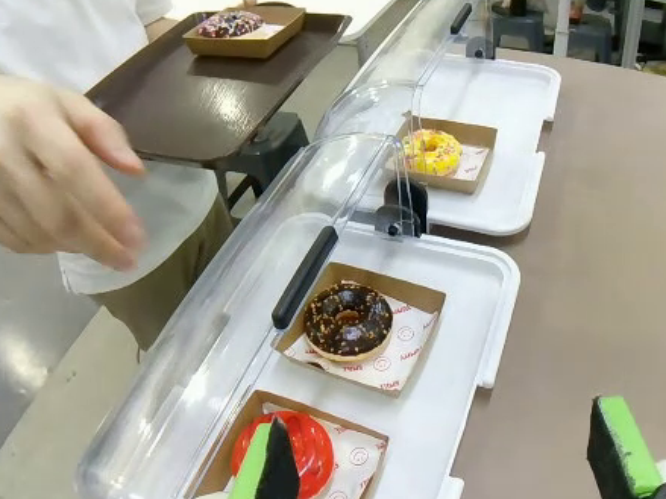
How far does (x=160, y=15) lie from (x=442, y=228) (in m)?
0.549

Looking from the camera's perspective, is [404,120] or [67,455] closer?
[404,120]

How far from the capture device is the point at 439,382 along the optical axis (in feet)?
1.722

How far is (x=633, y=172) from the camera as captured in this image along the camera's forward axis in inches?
28.36

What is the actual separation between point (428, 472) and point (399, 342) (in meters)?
0.146

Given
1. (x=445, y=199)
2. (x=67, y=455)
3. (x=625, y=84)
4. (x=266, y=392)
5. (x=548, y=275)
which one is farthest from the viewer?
(x=67, y=455)

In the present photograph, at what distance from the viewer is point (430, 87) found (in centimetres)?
91.8

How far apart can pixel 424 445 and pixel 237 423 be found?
0.176 metres

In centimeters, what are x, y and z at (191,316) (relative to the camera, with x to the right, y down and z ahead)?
(-11.2, 5.2, 42.5)

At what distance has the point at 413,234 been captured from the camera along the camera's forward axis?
631mm

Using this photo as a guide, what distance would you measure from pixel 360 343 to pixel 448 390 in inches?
3.89

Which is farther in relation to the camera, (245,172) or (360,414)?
(245,172)

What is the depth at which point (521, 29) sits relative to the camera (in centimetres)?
229.6

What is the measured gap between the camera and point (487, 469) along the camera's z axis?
1.518ft

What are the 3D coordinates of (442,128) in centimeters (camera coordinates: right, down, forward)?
(16.3, -18.5, 80.7)

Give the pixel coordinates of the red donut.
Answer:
(301, 449)

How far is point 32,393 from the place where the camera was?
166.5 cm

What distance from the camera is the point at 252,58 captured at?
0.688 metres
